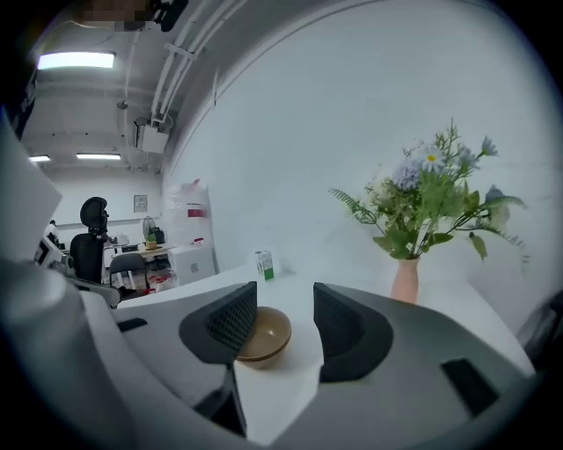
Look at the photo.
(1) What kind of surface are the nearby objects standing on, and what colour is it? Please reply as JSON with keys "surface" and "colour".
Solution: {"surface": "table", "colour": "white"}
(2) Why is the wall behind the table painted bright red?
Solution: It isn't red; the wall is whitish.
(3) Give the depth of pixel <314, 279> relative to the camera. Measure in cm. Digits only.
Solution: 44.2
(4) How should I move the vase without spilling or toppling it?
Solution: Grip the vase low, keep it upright.
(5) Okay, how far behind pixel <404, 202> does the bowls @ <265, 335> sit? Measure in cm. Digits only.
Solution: 3.5
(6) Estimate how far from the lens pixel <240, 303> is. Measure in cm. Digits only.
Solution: 7.3
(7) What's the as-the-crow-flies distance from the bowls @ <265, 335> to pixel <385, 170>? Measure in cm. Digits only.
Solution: 48.7
